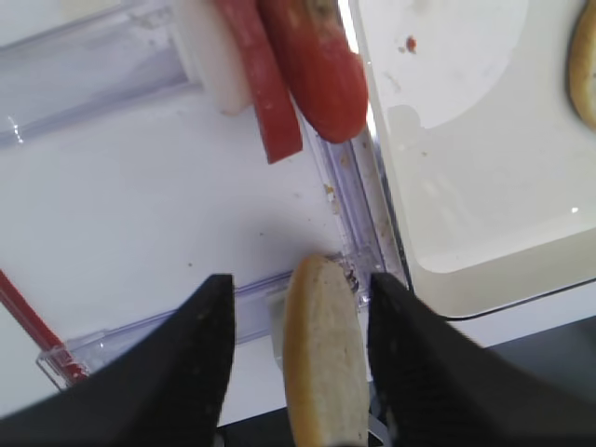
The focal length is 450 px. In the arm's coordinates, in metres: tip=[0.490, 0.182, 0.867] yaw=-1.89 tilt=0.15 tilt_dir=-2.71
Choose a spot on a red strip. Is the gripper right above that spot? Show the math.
Red strip: pixel (11, 297)
Where the gripper would land: (278, 167)
Gap right in the image: about -0.129 m
Gap up in the image: about -0.062 m
Image right, in the arm's axes = (cos(yaw), sin(yaw)) = (cos(-1.89), sin(-1.89)) = (-0.314, -0.949)
Image up, in the arm's axes = (-sin(yaw), cos(yaw)) = (0.949, -0.314)
Move = gap right * image right + gap up * image up = -0.129 * (-0.314, -0.949) + (-0.062) * (0.949, -0.314) = (-0.018, 0.142) m
Target = tip + move = (0.490, 0.182) + (-0.018, 0.142) = (0.472, 0.324) m
Distance to move = sqrt((-0.018)^2 + 0.142^2) = 0.143 m
Lined up (within 0.02 m)? 0.143 >= 0.02, so no
